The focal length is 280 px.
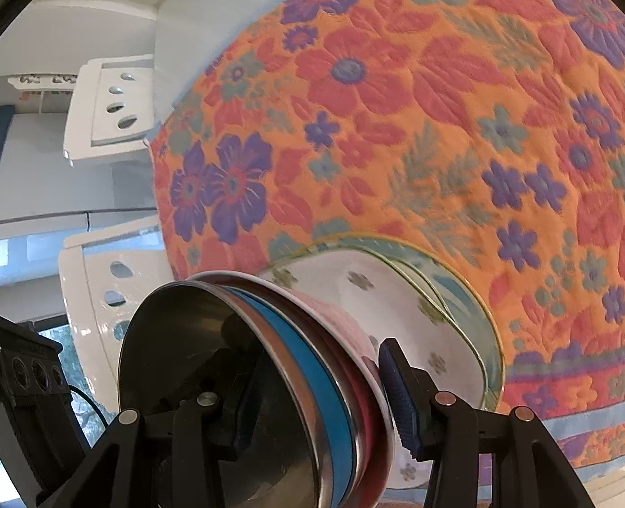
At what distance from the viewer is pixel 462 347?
0.410ft

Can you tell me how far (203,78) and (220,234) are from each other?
0.231m

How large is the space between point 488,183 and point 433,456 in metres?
0.155

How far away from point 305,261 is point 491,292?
12.4 centimetres

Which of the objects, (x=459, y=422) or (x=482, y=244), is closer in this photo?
(x=459, y=422)

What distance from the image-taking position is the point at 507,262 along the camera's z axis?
14.4cm

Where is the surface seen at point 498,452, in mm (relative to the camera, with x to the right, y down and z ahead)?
(57, 59, 54)

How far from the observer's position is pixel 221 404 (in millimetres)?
72

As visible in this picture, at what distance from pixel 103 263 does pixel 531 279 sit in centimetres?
65.0

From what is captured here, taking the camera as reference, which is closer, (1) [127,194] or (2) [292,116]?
(2) [292,116]

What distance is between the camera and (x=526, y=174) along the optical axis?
0.130 meters

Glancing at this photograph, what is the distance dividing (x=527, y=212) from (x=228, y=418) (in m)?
0.186

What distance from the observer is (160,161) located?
36.7cm

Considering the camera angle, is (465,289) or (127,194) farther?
(127,194)

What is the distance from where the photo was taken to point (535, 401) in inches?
5.04

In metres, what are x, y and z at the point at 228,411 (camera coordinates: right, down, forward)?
(-0.025, 0.046, 0.069)

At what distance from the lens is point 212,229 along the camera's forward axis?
0.296 meters

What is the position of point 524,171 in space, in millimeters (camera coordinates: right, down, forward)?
(132, -55, 131)

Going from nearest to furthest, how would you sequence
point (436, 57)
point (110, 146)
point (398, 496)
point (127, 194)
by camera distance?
point (436, 57), point (398, 496), point (110, 146), point (127, 194)

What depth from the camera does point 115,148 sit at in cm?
40.5

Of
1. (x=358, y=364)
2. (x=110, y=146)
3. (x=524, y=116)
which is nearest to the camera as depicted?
(x=358, y=364)

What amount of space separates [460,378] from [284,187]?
0.652 ft

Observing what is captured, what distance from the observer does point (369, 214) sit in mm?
195
